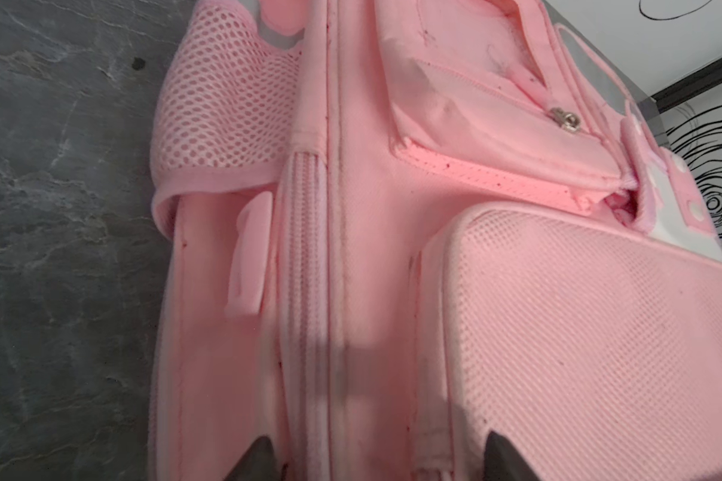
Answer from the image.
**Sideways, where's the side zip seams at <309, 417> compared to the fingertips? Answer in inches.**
My estimate is 0.7 inches left.

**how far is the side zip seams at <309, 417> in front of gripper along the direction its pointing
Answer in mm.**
The side zip seams at <309, 417> is 5 millimeters ahead.

